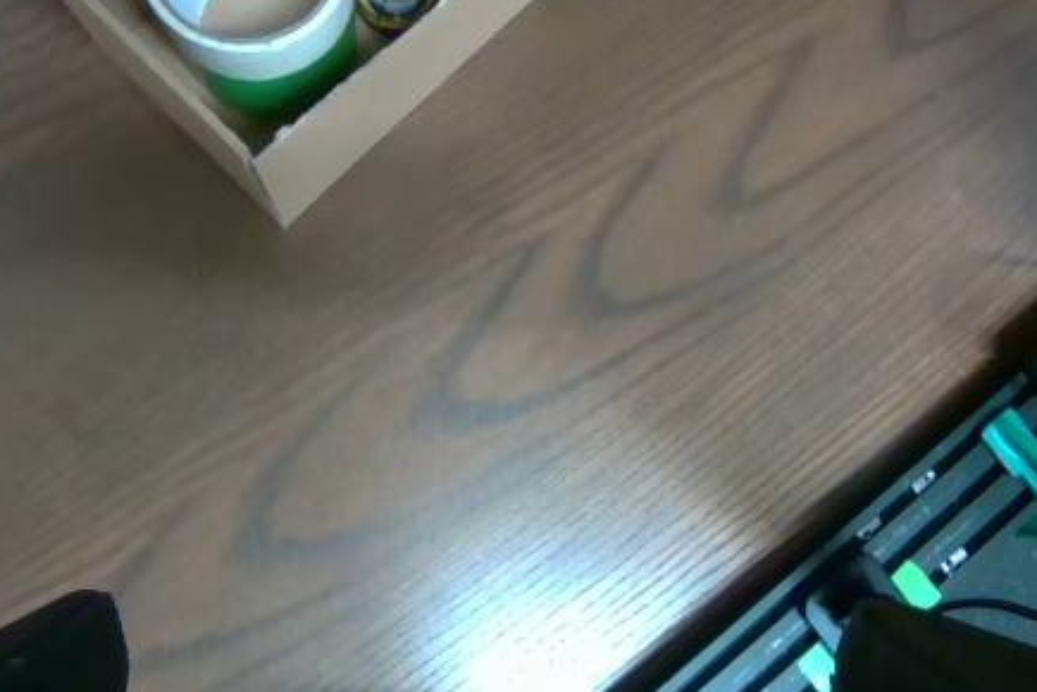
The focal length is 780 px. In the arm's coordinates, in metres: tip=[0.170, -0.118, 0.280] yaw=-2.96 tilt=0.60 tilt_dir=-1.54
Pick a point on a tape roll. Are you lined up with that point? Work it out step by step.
Tape roll: pixel (270, 65)
Spot straight below the gripper: (413, 510)
Gap right in the picture ≈ -0.068 m
Gap up in the picture ≈ 0.191 m
Picture right, in the arm's axes = (cos(yaw), sin(yaw)) = (cos(-2.96), sin(-2.96)) = (-0.984, -0.181)
Picture up, in the arm's axes = (-sin(yaw), cos(yaw)) = (0.181, -0.984)
Move = gap right × picture right + gap up × picture up = -0.068 × (-0.984, -0.181) + 0.191 × (0.181, -0.984) = (0.101, -0.176) m
Target = tip + move = (0.170, -0.118) + (0.101, -0.176) = (0.271, -0.294) m
Distance to move = √(0.101² + (-0.176)²) = 0.203 m
Lined up (within 0.02 m)? 0.203 ≥ 0.02, so no
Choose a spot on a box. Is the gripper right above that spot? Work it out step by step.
Box: pixel (287, 161)
Spot straight below the gripper: (413, 510)
Gap right in the picture ≈ -0.057 m
Gap up in the picture ≈ 0.147 m
Picture right, in the arm's axes = (cos(yaw), sin(yaw)) = (cos(-2.96), sin(-2.96)) = (-0.984, -0.181)
Picture up, in the arm's axes = (-sin(yaw), cos(yaw)) = (0.181, -0.984)
Move = gap right × picture right + gap up × picture up = -0.057 × (-0.984, -0.181) + 0.147 × (0.181, -0.984) = (0.083, -0.134) m
Target = tip + move = (0.170, -0.118) + (0.083, -0.134) = (0.253, -0.252) m
Distance to move = √(0.083² + (-0.134)²) = 0.158 m
Lined up (within 0.02 m)? 0.158 ≥ 0.02, so no
